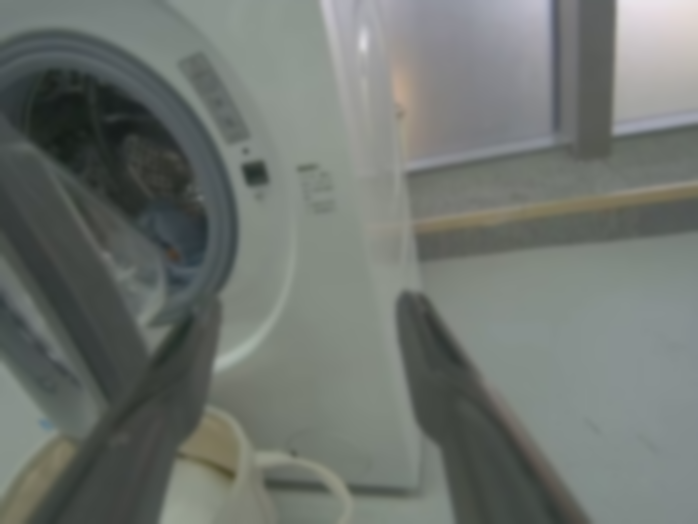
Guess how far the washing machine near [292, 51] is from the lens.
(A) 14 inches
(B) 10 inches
A
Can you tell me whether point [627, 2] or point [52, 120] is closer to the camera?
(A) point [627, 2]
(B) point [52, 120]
B
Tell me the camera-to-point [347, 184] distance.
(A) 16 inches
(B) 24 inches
A
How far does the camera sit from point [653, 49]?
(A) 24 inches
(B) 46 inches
B
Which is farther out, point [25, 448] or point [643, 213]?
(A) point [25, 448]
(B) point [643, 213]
B
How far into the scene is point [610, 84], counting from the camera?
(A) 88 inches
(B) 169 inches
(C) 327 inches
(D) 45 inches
D
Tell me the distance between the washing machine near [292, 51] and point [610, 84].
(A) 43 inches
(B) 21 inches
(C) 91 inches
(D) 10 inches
A
